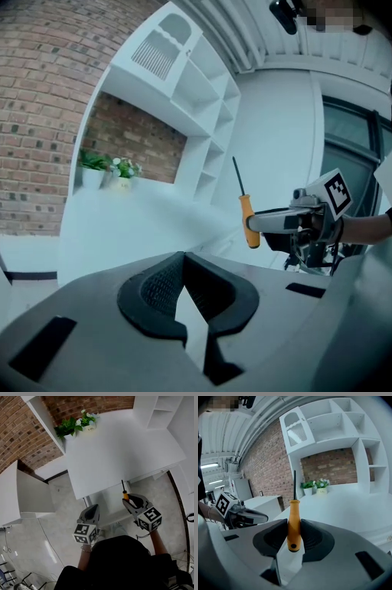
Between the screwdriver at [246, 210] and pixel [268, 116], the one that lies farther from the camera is pixel [268, 116].
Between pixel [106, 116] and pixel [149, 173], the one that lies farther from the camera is pixel [149, 173].
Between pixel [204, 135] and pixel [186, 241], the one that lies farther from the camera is pixel [204, 135].
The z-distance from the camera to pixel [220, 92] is 29 in.
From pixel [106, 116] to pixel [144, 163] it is 16 in.
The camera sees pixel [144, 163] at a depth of 31 in.
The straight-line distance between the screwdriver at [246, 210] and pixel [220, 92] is 39 in.
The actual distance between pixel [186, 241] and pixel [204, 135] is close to 30 in.
